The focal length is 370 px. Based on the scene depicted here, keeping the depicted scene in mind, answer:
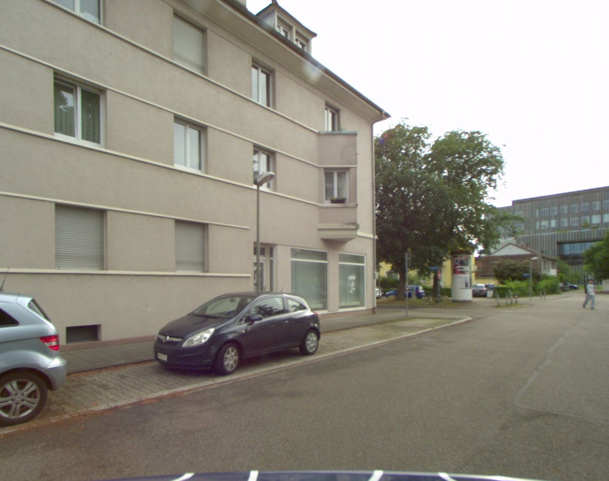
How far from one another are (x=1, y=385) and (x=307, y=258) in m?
12.4

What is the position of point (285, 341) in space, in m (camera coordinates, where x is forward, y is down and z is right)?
(7.45, 2.10, -0.43)

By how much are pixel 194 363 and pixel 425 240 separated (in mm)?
27101

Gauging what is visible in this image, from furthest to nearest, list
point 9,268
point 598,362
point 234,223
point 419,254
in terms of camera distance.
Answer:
point 419,254, point 234,223, point 598,362, point 9,268

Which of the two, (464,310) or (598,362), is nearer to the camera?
(598,362)

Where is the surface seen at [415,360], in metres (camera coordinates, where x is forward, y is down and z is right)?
(8.30, 2.69, 2.42)

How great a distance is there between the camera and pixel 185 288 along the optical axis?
10154mm

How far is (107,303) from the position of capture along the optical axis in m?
8.29

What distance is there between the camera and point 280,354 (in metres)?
7.50

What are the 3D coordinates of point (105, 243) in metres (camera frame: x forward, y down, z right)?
(8.49, 0.05, -4.89)

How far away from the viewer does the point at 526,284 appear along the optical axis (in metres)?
46.8

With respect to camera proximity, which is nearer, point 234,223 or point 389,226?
point 234,223

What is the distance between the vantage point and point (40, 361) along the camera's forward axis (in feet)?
12.4

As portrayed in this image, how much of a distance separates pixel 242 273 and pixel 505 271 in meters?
48.5

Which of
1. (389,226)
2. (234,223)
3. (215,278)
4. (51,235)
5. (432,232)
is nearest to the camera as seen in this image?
(51,235)

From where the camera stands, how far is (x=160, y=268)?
9.61 m

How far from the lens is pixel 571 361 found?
340 inches

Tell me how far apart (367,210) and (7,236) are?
15.3 metres

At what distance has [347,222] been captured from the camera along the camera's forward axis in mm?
15827

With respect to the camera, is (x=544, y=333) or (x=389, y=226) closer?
(x=544, y=333)

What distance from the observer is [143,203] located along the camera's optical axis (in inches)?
368

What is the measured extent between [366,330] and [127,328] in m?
8.36

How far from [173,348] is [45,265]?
12.9 ft
